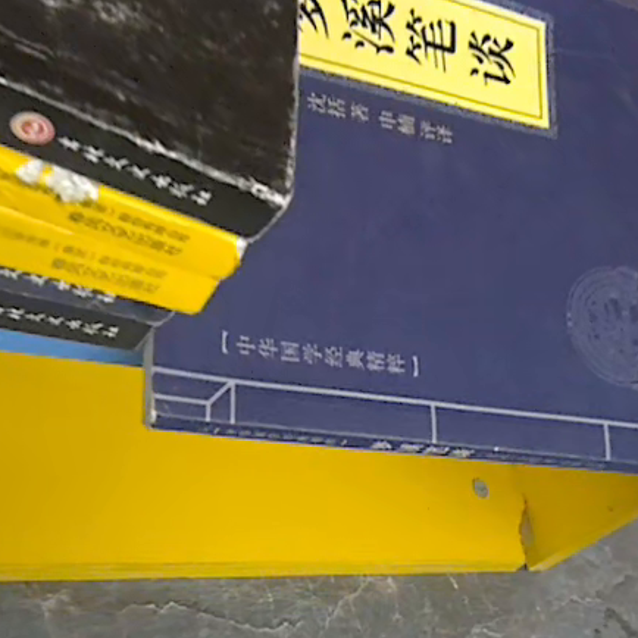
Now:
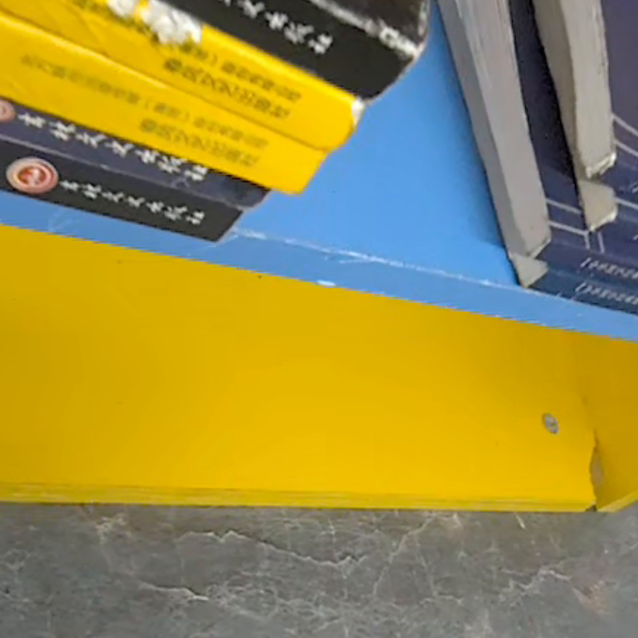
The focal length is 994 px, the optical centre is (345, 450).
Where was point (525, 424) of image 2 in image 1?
[455, 489]
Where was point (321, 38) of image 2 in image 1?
[201, 194]
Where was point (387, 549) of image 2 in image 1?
[323, 613]
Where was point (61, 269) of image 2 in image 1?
[6, 361]
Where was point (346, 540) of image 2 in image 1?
[283, 606]
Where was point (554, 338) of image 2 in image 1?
hidden
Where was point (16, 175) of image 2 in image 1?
out of view
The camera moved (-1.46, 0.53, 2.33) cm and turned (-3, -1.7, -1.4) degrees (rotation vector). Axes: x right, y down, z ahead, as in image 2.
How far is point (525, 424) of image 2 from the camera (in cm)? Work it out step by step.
Match in image 1: (455, 489)
Lens distortion: small
Without the rotation = (455, 489) rotated by (3, 1.7, 1.4) degrees = (485, 440)
Parallax in x = 485 − 525 = -40 px
Pixels from centre = 485 − 345 = 140 px
Depth = (focal length × move right − pixels from centre × move ahead) / parallax = (994 × (-1.46) − 140 × 2.33) / (-40) = (-1451.24 − 326.2) / (-40) = -1777.44 / (-40) = 44.4 cm
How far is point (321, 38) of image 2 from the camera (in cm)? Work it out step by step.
Match in image 1: (201, 194)
Lens distortion: small, but non-square pixels can throw off triangulation
Estimated depth ≈ 13.9 cm
